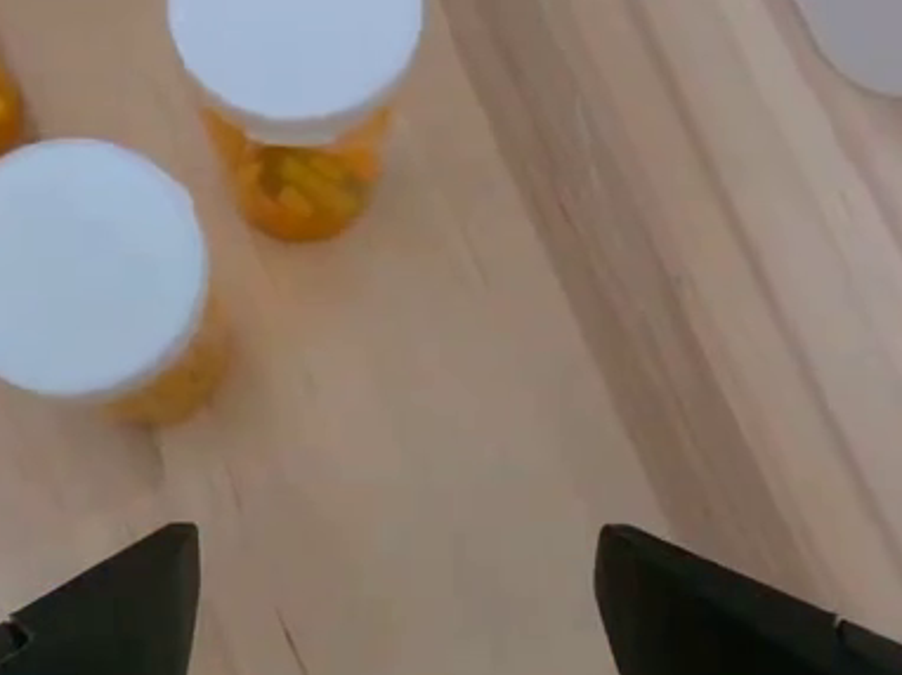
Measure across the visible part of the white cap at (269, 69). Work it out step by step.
True size ≈ 3.9 cm
Edges: (187, 69), (407, 69)
Apparent size = 407 − 187 = 220 px
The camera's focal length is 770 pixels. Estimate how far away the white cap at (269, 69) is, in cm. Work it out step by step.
Distance = focal length × true size / apparent size = 770 × 3.9 / 220 = 13.7 cm
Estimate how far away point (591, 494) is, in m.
0.191
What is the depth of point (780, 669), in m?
0.069
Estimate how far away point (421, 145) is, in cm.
20.2
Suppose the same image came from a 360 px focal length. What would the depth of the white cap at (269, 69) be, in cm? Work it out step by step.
Distance = focal length × true size / apparent size = 360 × 3.9 / 220 = 6.4 cm
